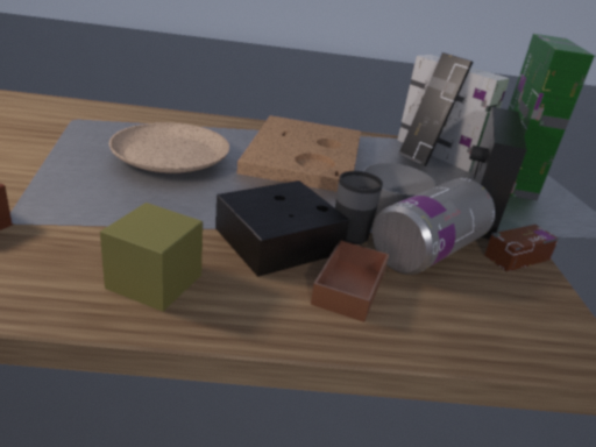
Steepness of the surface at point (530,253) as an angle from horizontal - 90°
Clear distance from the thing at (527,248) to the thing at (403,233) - 0.007 metres
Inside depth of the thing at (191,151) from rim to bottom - 0.013 metres
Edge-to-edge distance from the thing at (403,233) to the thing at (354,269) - 0.008 metres
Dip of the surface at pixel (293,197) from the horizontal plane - 0°
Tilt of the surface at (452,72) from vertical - 19°
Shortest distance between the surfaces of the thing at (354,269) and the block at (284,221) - 0.005 metres
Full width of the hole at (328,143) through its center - 0.034 metres
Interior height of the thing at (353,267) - 0.021 metres
